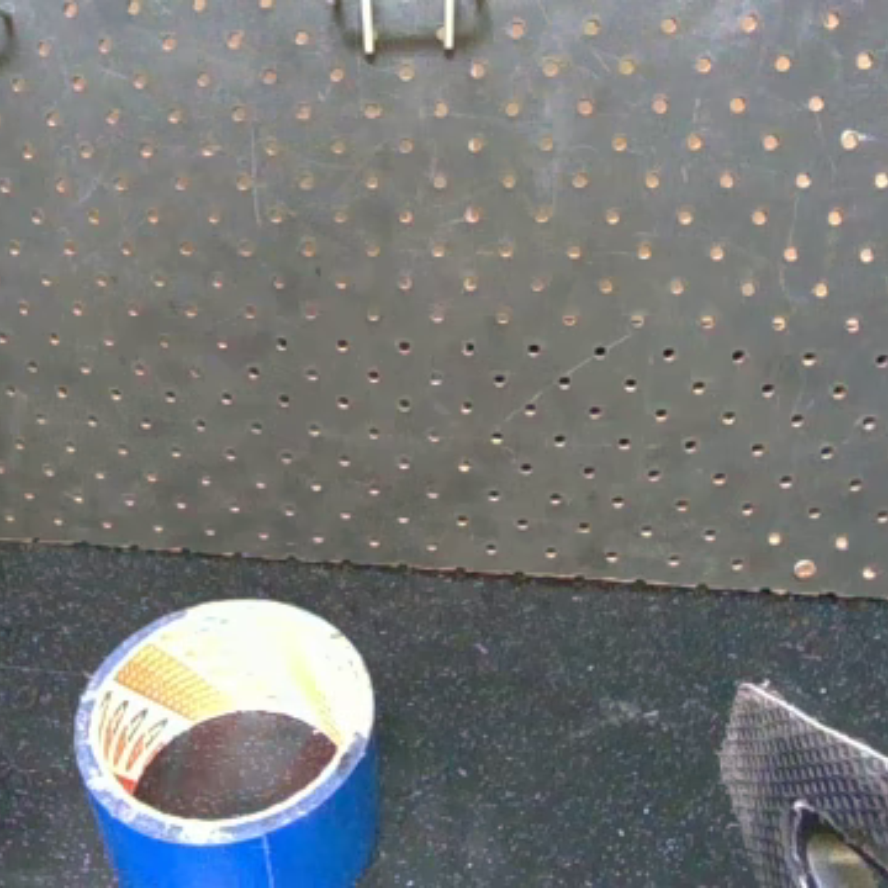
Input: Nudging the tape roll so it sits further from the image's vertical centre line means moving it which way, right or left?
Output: Left
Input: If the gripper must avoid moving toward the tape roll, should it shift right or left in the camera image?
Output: Right
